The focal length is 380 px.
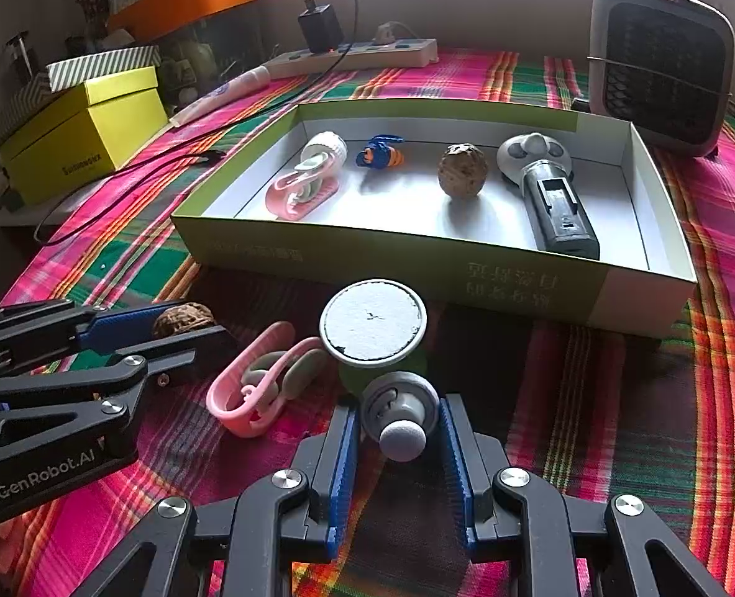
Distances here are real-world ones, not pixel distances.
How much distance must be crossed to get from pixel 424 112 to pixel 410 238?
14.9 centimetres

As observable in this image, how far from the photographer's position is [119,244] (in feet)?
0.835

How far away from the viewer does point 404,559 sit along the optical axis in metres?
0.096

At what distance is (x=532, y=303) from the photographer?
0.450 ft

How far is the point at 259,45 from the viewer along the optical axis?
1.915 ft

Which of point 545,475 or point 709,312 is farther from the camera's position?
point 709,312

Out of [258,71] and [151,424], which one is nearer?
[151,424]

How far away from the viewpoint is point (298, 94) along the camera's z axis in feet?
1.265

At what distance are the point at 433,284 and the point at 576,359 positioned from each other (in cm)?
6.4

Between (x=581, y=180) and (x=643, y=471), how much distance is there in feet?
0.568

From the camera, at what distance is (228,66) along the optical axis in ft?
1.779

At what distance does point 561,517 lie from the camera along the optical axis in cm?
6.0

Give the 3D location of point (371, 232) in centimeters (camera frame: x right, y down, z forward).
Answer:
(0.1, -2.5, 14.1)

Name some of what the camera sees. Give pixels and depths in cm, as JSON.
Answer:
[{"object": "yellow box", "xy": [87, 133], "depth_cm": 34.6}, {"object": "grey heater", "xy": [662, 67], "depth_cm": 17.4}, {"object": "pink clip", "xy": [261, 384], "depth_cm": 12.8}, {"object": "round white disc", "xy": [373, 320], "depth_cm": 12.0}]

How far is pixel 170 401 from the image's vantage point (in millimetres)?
150

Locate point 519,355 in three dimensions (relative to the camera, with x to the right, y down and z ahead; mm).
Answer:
(57, 21, 135)

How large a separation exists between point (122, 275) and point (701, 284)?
13.63 inches
